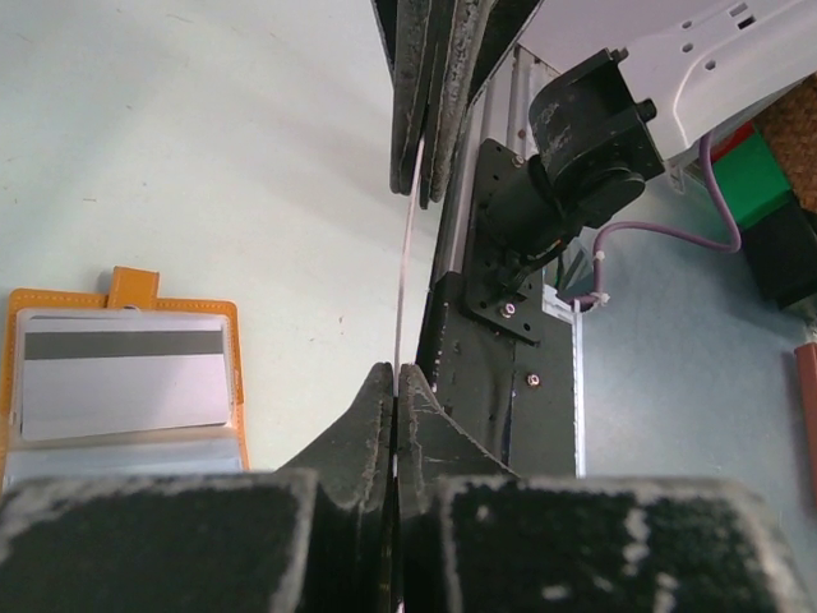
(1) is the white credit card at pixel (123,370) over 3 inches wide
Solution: No.
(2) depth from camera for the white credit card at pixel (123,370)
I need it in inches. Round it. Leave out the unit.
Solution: 10
